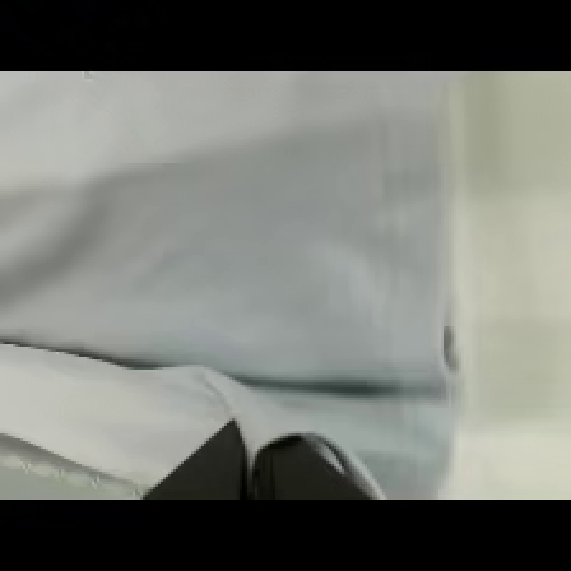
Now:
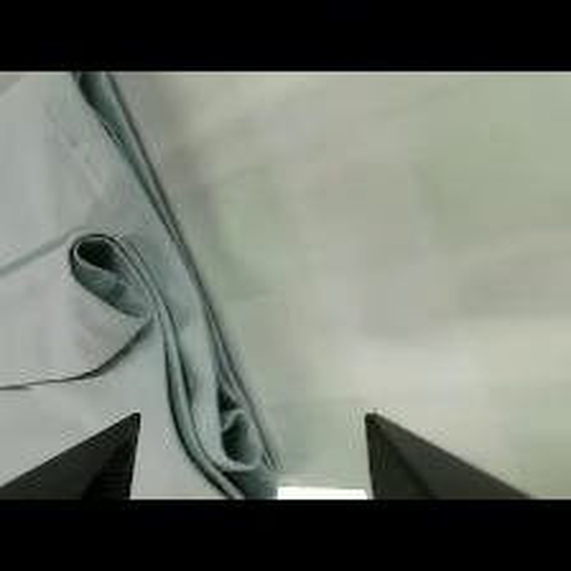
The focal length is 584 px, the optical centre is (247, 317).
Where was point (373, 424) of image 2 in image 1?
on the gripper
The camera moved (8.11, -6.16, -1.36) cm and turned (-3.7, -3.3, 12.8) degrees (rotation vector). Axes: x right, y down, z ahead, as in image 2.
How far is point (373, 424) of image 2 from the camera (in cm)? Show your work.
In image 1: it moves with the camera, so can't triangulate
Depth ≈ 18.8 cm
